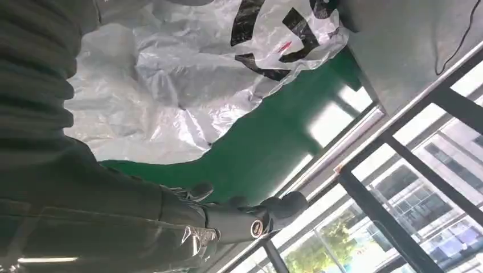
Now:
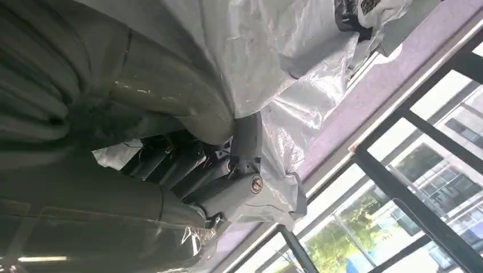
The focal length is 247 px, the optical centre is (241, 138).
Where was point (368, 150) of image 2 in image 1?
[352, 171]
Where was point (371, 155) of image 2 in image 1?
[354, 176]
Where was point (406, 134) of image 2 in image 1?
[387, 158]
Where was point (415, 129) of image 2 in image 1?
[395, 154]
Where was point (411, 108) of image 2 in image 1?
[393, 135]
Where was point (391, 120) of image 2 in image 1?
[375, 144]
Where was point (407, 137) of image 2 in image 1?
[387, 161]
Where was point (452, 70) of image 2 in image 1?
[432, 103]
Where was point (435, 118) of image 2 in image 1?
[415, 145]
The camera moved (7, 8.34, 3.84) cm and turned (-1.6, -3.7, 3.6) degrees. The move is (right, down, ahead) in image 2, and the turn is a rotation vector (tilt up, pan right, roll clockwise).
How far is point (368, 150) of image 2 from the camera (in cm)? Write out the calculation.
Match in image 1: (352, 171)
Lens distortion: small
With the camera's turn undone = (352, 171) rotated by (1.6, 3.7, -3.6) degrees = (373, 157)
Disparity in y = 157 - 150 = 7 px, too small to triangulate
Estimated depth ≈ 252.9 cm
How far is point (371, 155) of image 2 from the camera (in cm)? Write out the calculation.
Match in image 1: (354, 176)
Lens distortion: small
With the camera's turn undone = (354, 176) rotated by (1.6, 3.7, -3.6) degrees = (375, 162)
Disparity in y = 162 - 155 = 7 px, too small to triangulate
Estimated depth ≈ 250.1 cm
